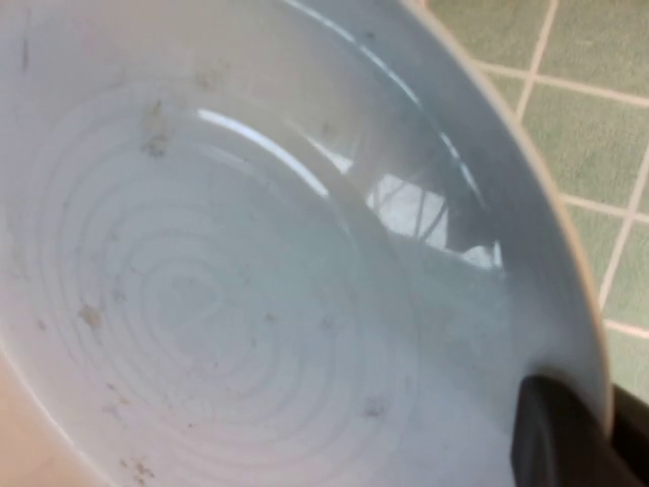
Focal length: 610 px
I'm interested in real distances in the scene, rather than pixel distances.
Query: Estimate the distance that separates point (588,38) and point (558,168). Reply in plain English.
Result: Approximately 2.1 inches.
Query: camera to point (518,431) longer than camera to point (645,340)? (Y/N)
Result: N
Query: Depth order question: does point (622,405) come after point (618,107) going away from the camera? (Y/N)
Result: N
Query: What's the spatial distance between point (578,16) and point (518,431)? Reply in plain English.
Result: Just about 7.6 inches.
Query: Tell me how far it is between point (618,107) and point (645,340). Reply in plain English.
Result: I get 3.6 inches.
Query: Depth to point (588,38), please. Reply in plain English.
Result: Roughly 9.6 inches.
